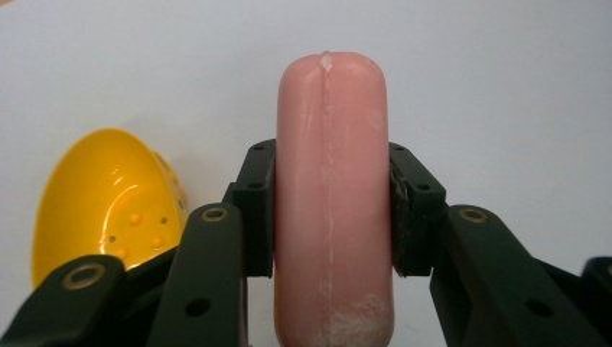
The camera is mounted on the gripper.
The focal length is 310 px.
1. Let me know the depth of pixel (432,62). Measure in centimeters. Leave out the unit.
26.1
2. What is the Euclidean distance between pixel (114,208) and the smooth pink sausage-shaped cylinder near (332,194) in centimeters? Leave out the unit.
16.8
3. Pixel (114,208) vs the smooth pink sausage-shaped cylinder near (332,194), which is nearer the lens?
smooth pink sausage-shaped cylinder near (332,194)
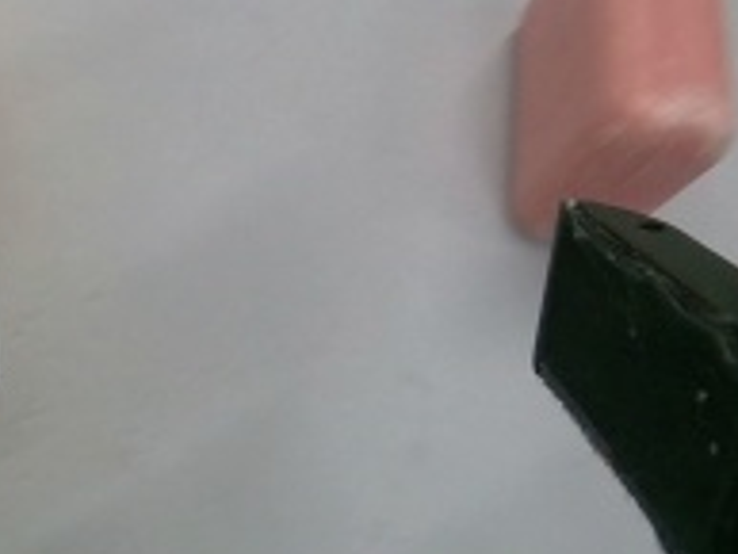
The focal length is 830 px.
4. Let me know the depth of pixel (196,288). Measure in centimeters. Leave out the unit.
19.4
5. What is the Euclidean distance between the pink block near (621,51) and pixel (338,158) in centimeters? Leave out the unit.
7.0
